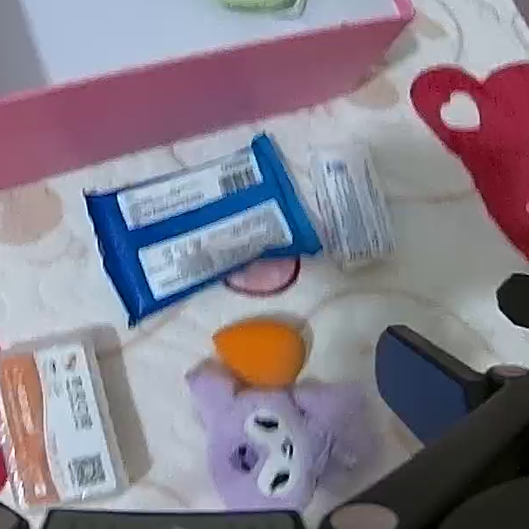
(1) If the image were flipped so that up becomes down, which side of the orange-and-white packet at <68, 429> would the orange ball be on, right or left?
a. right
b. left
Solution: a.
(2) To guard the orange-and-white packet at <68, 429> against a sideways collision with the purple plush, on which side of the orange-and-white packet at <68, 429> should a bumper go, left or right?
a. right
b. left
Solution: a.
